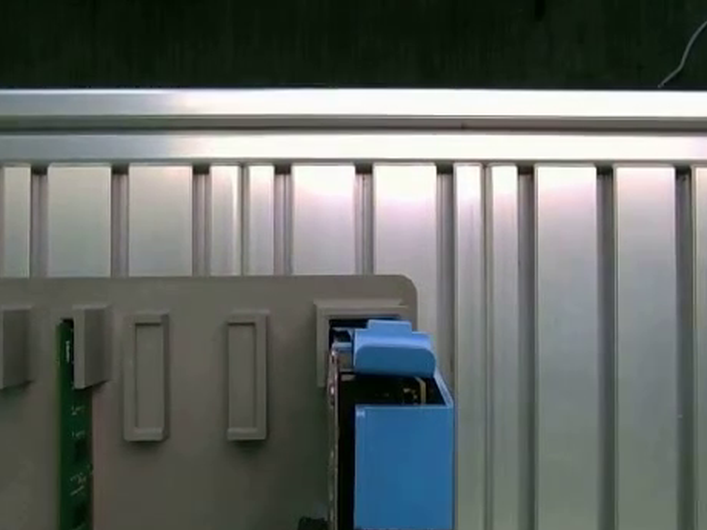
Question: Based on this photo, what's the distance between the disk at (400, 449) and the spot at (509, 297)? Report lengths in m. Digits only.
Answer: 0.190

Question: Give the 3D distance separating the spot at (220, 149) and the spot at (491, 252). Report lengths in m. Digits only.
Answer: 0.141

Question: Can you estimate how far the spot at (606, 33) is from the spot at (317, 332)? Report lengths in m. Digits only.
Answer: 1.111

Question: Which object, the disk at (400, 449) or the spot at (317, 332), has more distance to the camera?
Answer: spot at (317, 332)

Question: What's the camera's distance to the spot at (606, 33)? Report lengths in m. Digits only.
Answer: 1.158

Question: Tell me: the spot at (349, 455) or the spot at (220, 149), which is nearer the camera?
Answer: spot at (349, 455)

